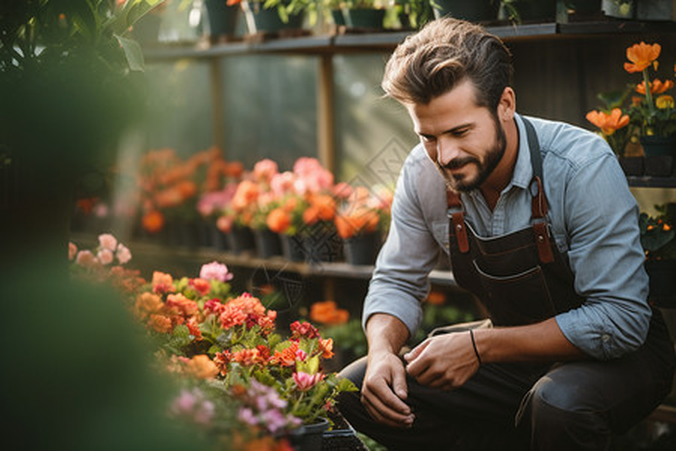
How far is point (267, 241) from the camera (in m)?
3.627
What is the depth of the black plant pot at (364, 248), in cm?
324.6
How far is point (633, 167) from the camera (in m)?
2.250
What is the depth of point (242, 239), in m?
3.758
